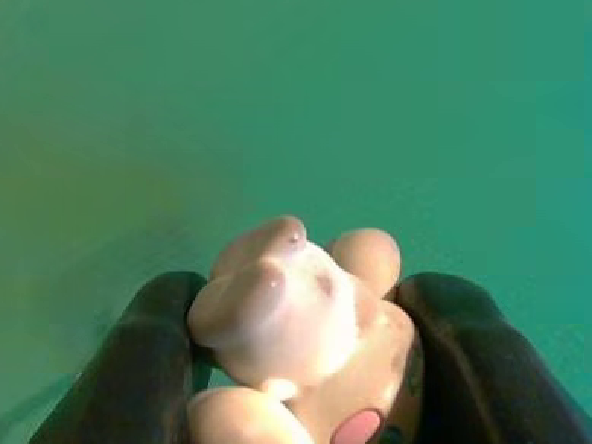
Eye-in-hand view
From the camera, how far is the point at (x=317, y=394)? Answer: Somewhere near 76 mm.
In the actual world, the cream figurine keychain at (x=303, y=385) is how far from the point at (x=504, y=52)? Answer: Looks like 90 mm.
Give the depth of the point at (x=504, y=52) relative to the camera. Answer: Estimated at 134 mm.
The point at (x=341, y=312) is how far from the point at (x=22, y=28)? Answer: Approximately 113 mm.
Distance of the point at (x=528, y=31) from the lens? Answer: 133 mm, roughly.
